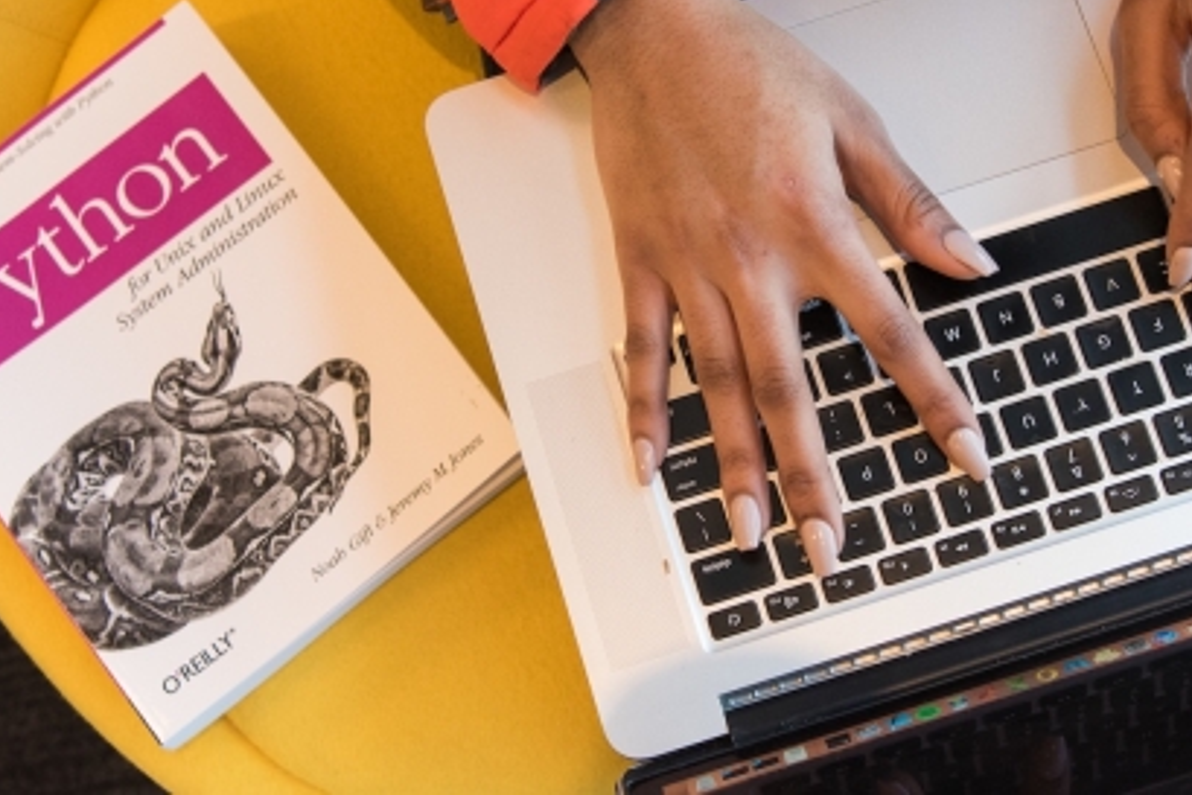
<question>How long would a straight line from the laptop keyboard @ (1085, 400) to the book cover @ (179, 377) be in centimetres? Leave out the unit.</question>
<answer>33.7</answer>
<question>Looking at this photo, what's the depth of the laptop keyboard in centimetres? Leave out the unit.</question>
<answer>73.9</answer>
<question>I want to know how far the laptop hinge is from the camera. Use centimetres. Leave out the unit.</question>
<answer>73.5</answer>
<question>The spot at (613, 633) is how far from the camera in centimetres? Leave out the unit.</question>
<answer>73.9</answer>
